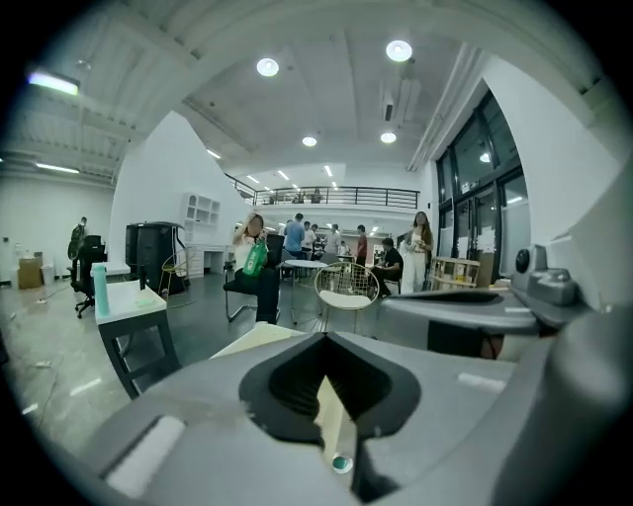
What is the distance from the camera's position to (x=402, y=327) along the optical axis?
94mm

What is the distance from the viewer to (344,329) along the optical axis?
4.985 ft

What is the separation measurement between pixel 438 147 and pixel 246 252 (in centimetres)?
563.8

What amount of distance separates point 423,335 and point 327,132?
649.3 centimetres

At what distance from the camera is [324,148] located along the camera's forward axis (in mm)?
5275

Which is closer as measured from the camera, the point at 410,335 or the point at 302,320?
the point at 410,335

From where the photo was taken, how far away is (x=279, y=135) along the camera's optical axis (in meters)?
4.81

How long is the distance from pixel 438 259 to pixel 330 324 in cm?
175.7

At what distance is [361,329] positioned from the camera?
1538 mm

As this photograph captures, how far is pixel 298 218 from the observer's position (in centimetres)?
333.4

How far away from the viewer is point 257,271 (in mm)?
1260

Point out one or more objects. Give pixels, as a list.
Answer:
- wire chair [346, 288]

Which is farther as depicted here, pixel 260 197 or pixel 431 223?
pixel 260 197

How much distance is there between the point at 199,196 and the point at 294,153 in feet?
14.94

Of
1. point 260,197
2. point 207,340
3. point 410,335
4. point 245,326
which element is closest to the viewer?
point 410,335

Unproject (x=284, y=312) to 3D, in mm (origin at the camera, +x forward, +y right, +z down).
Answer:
(1795, -468, 701)

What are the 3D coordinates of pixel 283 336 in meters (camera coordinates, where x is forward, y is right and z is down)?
(0.368, -0.102, 0.213)

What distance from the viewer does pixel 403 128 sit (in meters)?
3.58
